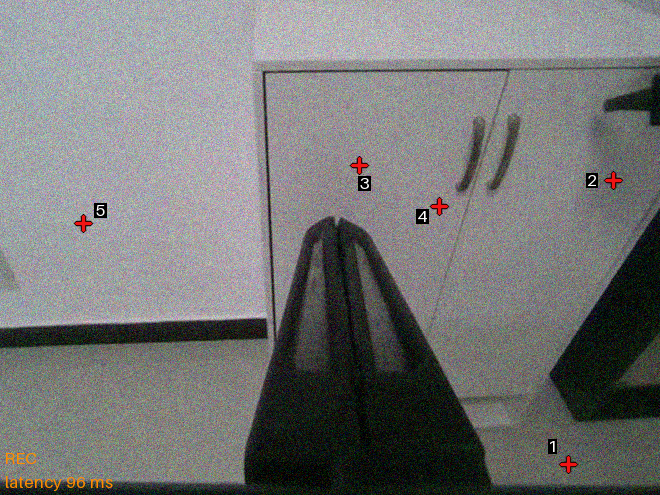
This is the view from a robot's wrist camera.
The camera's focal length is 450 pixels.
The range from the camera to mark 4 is 47 centimeters.
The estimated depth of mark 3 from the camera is 42 centimeters.
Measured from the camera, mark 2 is 48 centimeters away.
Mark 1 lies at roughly 82 centimeters from the camera.
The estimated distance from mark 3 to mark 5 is 52 centimeters.
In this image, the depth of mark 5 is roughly 71 centimeters.
